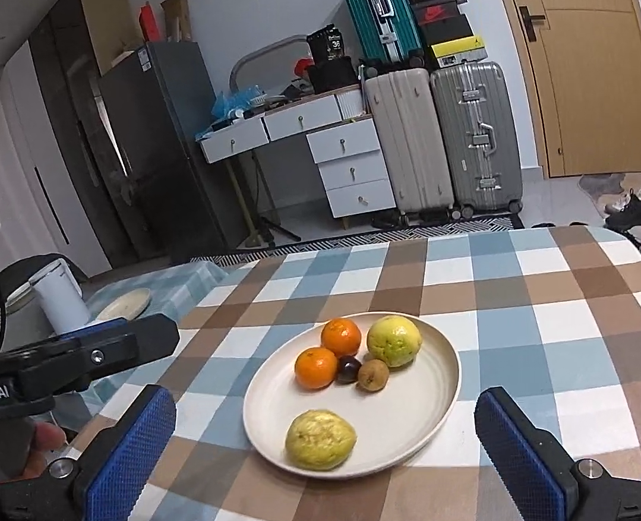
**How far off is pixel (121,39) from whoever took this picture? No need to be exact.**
87 in

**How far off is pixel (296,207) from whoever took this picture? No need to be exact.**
109 in

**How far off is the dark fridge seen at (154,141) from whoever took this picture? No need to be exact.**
86 in

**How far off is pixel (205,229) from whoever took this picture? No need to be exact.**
93 in

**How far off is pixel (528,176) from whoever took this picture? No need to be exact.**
82 in

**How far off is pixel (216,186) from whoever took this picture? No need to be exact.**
92 in

